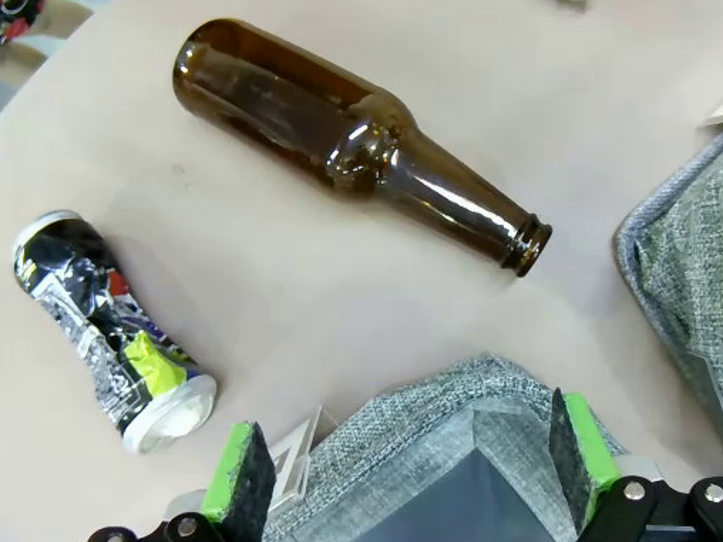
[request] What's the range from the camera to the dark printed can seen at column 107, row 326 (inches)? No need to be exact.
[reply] 9 inches
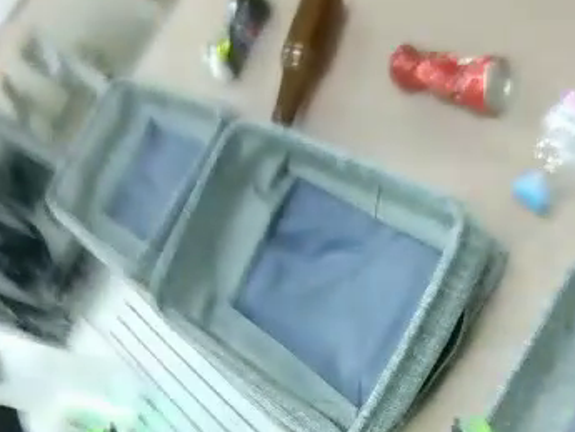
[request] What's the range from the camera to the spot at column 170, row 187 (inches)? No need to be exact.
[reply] 33 inches
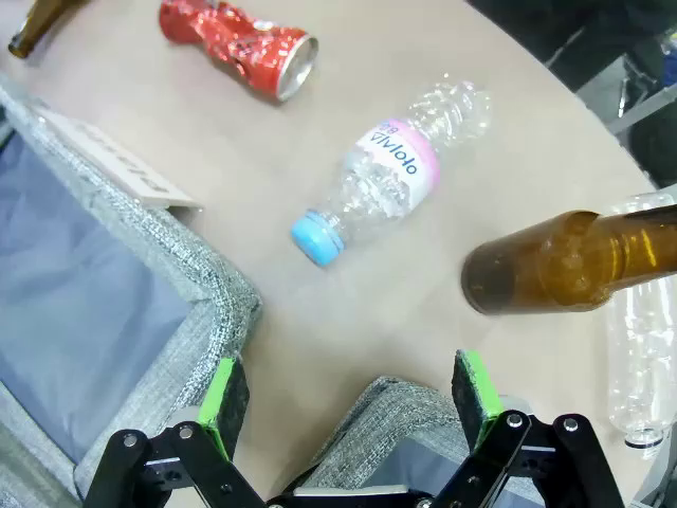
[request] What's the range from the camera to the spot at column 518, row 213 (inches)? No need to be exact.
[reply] 11 inches
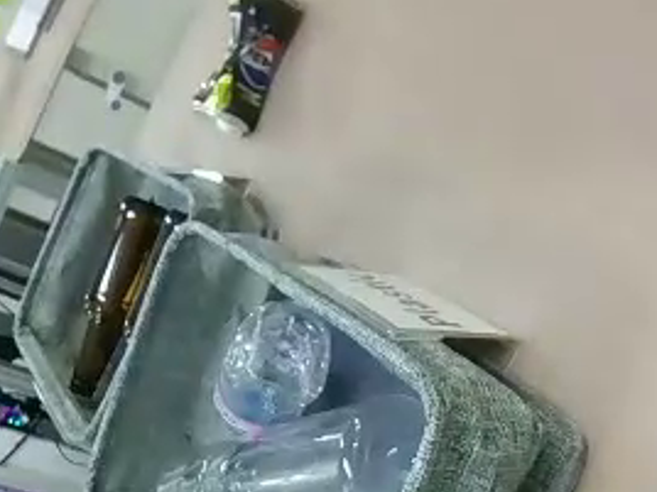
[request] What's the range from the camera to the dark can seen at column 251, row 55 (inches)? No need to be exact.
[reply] 31 inches
